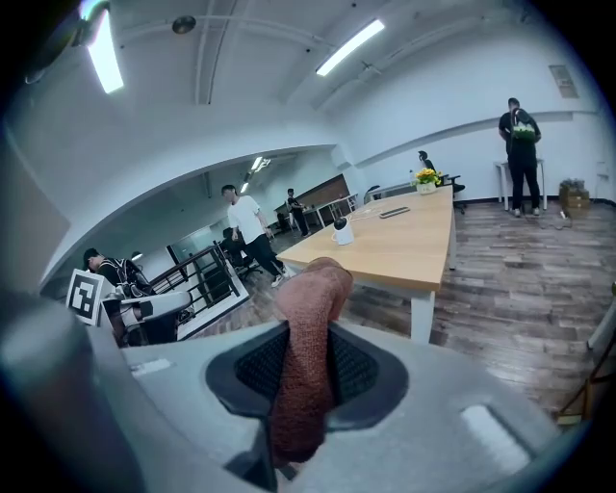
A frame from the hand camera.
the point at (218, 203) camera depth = 508.7cm.
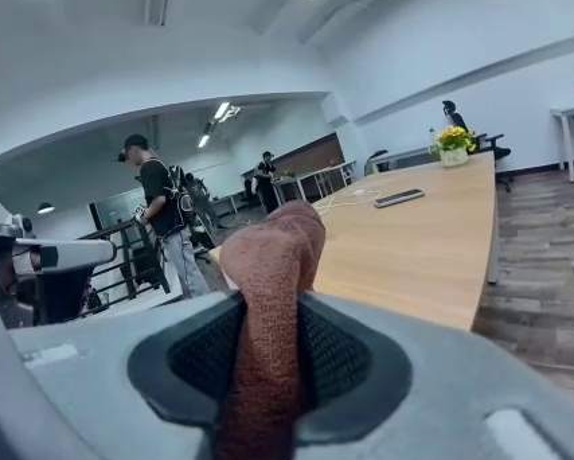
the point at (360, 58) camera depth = 255.1cm.
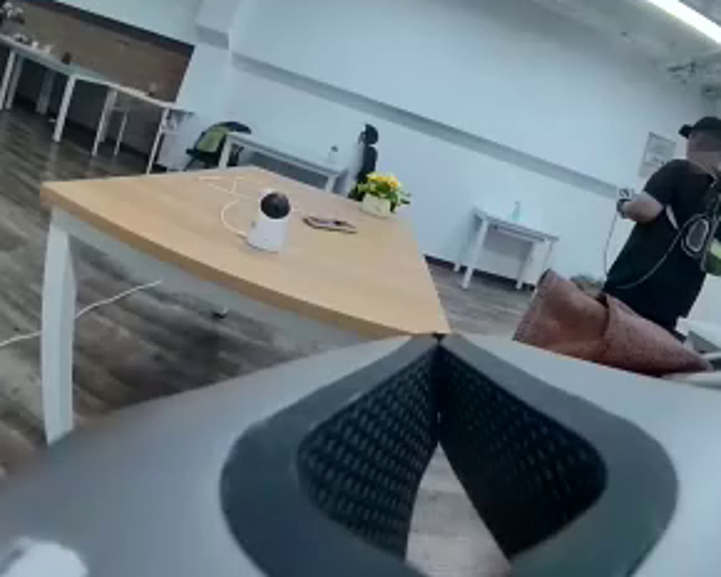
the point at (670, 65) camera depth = 275.1cm.
